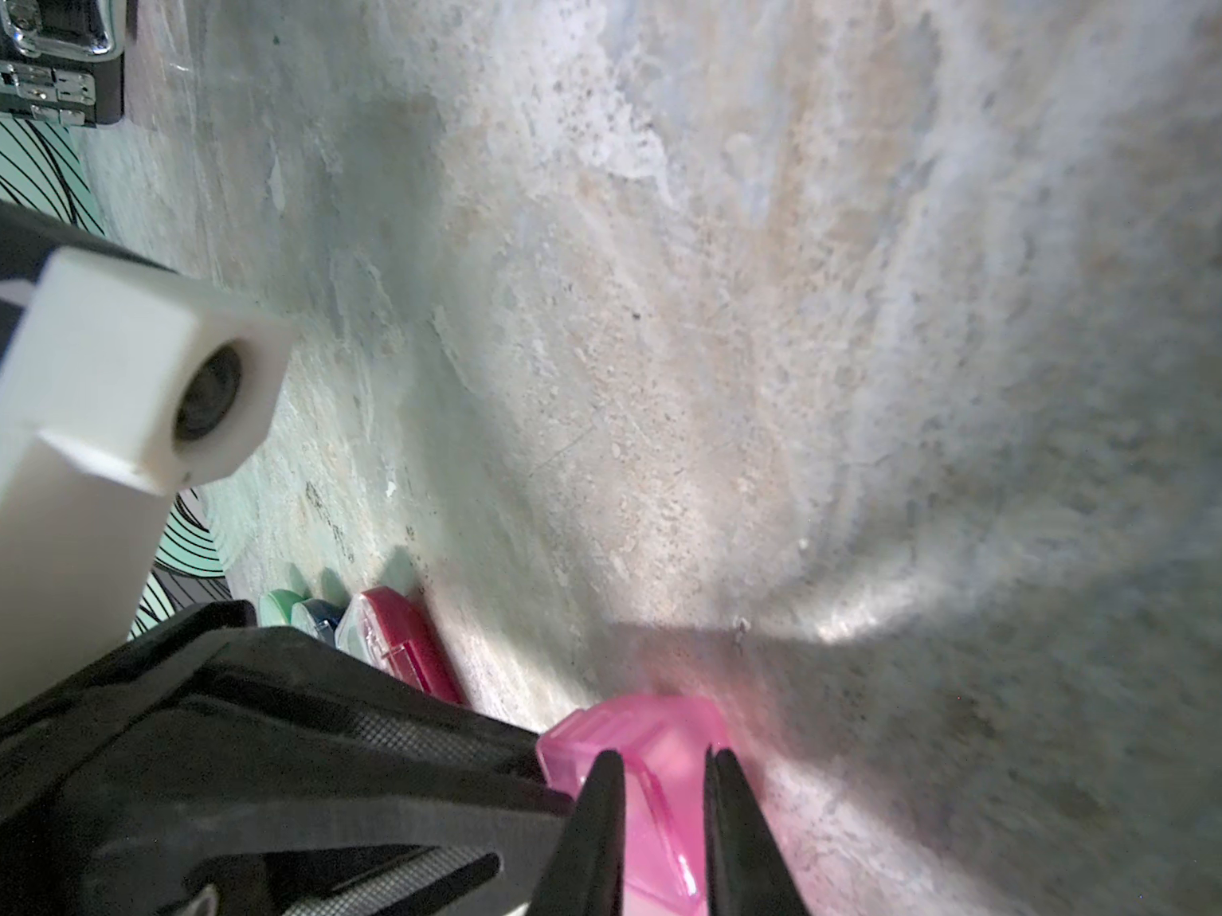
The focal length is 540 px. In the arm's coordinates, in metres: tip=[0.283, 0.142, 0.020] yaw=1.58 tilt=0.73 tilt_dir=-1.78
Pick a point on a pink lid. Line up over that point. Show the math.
Pink lid: pixel (656, 729)
Where the gripper would land: (668, 763)
Offset right in the image ≈ -0.005 m
Offset up in the image ≈ 0.002 m
Image right, in the arm's axes = (cos(yaw), sin(yaw)) = (cos(1.58), sin(1.58)) = (-0.009, 1.000)
Image up, in the arm's axes = (-sin(yaw), cos(yaw)) = (-1.000, -0.009)
Move = offset right × image right + offset up × image up = -0.005 × (-0.009, 1.000) + 0.002 × (-1.000, -0.009) = (-0.002, -0.005) m
Goal = tip + move = (0.283, 0.142) + (-0.002, -0.005) = (0.281, 0.137) m
Length of the move = √((-0.002)² + (-0.005)²) = 0.005 m
Lined up before the move (within 0.02 m)? 0.005 < 0.02, so yes
